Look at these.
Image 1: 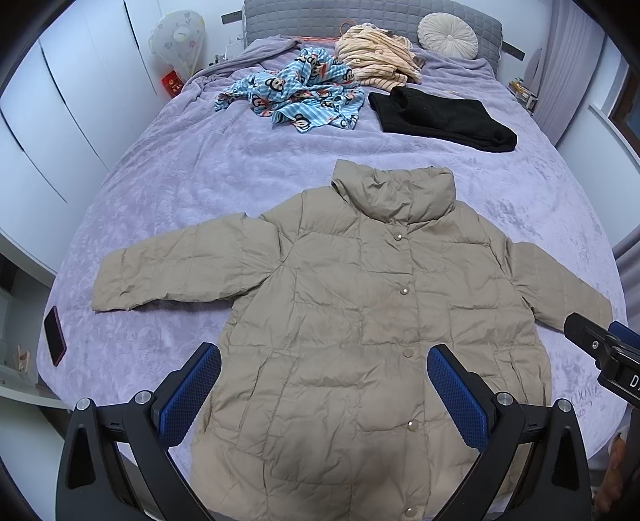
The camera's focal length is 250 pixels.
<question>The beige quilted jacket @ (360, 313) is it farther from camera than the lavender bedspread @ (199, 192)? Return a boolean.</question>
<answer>false</answer>
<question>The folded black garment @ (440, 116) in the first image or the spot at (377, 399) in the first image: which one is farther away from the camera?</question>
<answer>the folded black garment @ (440, 116) in the first image</answer>
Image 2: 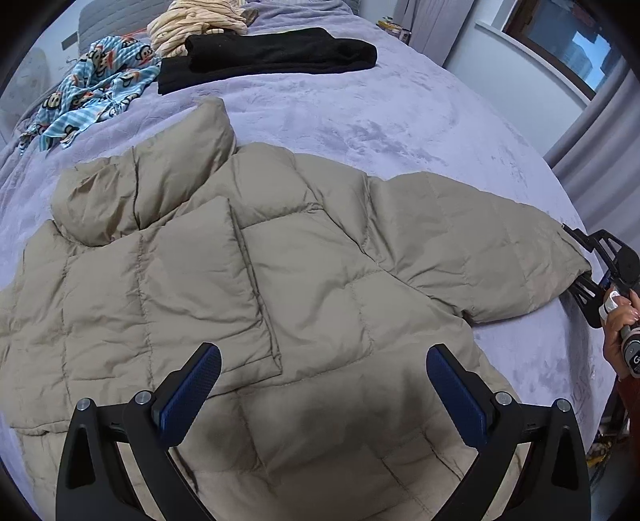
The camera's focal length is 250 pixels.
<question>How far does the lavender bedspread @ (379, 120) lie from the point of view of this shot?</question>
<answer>0.314 meters</answer>
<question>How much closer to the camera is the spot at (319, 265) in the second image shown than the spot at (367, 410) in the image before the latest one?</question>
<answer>0.087 meters</answer>
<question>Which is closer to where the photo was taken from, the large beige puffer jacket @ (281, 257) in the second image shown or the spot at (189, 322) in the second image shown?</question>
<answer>the spot at (189, 322) in the second image shown</answer>
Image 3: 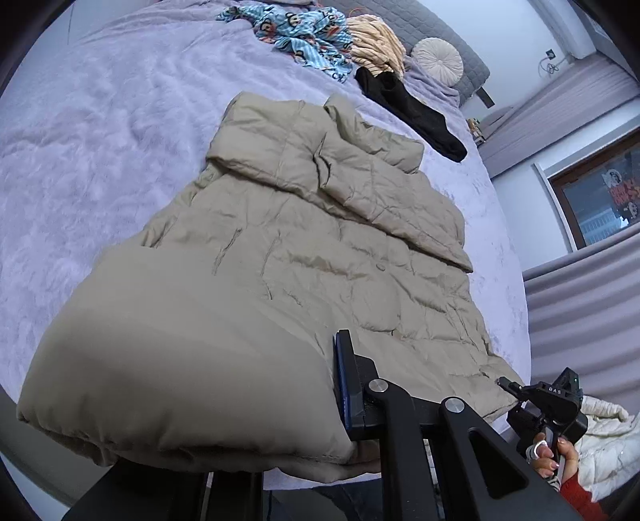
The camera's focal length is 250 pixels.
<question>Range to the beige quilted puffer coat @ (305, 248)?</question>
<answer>0.265 meters</answer>
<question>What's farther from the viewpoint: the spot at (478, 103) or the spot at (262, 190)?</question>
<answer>the spot at (478, 103)</answer>
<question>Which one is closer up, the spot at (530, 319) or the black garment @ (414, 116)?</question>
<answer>the black garment @ (414, 116)</answer>
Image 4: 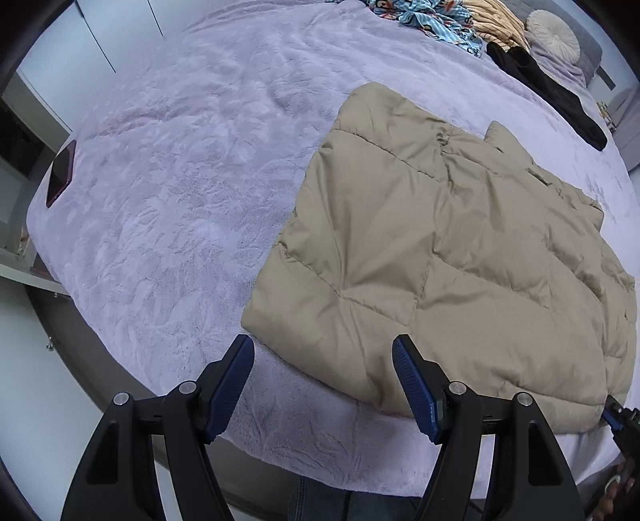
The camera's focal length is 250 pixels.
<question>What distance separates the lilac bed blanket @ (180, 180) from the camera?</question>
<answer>0.241 meters</answer>
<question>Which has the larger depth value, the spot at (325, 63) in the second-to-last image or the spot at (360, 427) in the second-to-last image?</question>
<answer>the spot at (325, 63) in the second-to-last image</answer>
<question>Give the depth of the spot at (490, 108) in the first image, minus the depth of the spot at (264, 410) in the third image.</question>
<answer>0.636 meters</answer>
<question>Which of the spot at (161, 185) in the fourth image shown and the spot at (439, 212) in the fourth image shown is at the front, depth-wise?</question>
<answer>the spot at (439, 212) in the fourth image shown</answer>
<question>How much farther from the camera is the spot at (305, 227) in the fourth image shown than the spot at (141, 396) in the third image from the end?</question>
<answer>0.099 meters</answer>
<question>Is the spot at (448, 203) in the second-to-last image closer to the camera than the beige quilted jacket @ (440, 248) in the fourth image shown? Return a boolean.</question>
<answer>false</answer>
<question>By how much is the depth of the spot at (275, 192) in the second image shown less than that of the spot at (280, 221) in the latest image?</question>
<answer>0.039 meters</answer>
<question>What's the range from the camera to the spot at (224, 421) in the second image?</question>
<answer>0.135 meters</answer>
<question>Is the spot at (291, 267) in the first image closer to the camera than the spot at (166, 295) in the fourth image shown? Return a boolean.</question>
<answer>false</answer>
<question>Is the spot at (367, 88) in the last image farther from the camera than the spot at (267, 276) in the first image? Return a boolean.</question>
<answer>false</answer>
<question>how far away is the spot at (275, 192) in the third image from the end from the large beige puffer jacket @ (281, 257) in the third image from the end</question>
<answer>0.058 meters</answer>
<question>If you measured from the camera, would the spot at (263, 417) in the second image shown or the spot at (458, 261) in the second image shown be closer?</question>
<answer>the spot at (263, 417) in the second image shown</answer>
